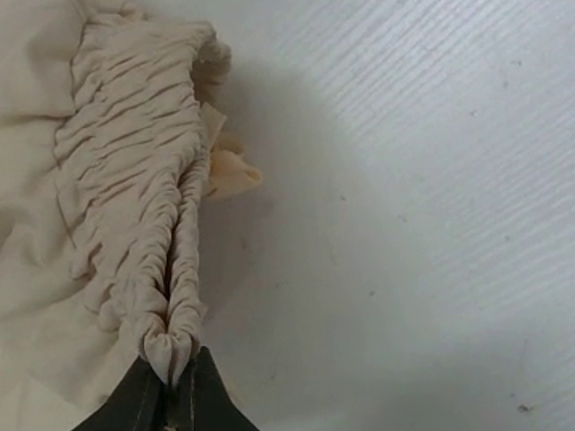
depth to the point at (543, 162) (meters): 0.24
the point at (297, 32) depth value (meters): 0.27
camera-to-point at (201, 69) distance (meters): 0.23
